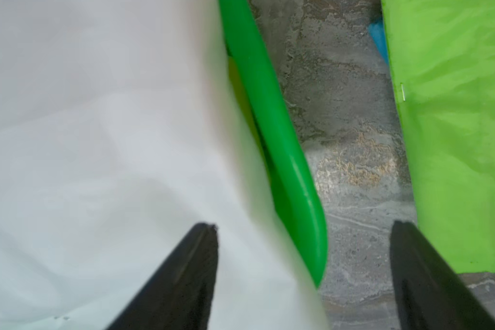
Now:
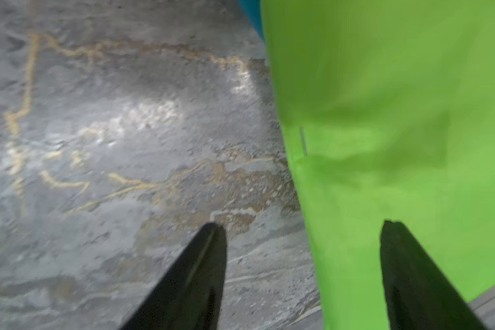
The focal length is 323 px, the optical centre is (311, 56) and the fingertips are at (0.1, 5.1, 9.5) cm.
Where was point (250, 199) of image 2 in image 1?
[378, 162]
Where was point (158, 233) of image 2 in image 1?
[327, 169]
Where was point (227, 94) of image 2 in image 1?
[366, 91]
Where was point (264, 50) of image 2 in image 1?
[385, 67]
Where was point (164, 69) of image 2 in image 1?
[338, 74]
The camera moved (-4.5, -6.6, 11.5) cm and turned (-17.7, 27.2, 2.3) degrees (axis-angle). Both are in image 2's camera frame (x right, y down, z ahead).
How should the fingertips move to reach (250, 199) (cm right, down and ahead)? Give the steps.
Same point in image 1: (378, 162)
Lens distortion: small
Corrected for the turn = (378, 162) rotated by (17.7, -27.2, -2.3) degrees = (223, 58)
Disparity in y = 58 - 199 = -141 px
Pixels from centre = 58 - 56 = 2 px
Depth = (focal length * move down - pixels from centre * move ahead) / disparity = (323 * (-6.6) - 2 * 11.5) / (-141) = (-2131.8 - 23) / (-141) = -2154.8 / (-141) = 15.3 cm
Right of the camera ~ -2.8 cm
Down from the camera ~ 6.3 cm
From the fingertips = (right, down, depth) - fingertips = (-2.8, 6.3, 15.3) - (0.1, 5.1, 9.5) = (-2.9, 1.2, 5.8) cm
Would closing now pinch that exact spot? no
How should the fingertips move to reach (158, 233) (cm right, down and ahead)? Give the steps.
Same point in image 1: (327, 169)
Lens distortion: small
Corrected for the turn = (327, 169) rotated by (17.7, -27.2, -2.3) degrees = (170, 71)
Disparity in y = 71 - 233 = -162 px
Pixels from centre = 71 - 56 = 15 px
Depth = (focal length * move down - pixels from centre * move ahead) / disparity = (323 * (-6.6) - 15 * 11.5) / (-162) = (-2131.8 - 172.5) / (-162) = -2304.3 / (-162) = 14.2 cm
Right of the camera ~ -6.7 cm
Down from the camera ~ 7.3 cm
From the fingertips = (right, down, depth) - fingertips = (-6.7, 7.3, 14.2) - (0.1, 5.1, 9.5) = (-6.8, 2.2, 4.7) cm
Would closing now pinch that exact spot? no
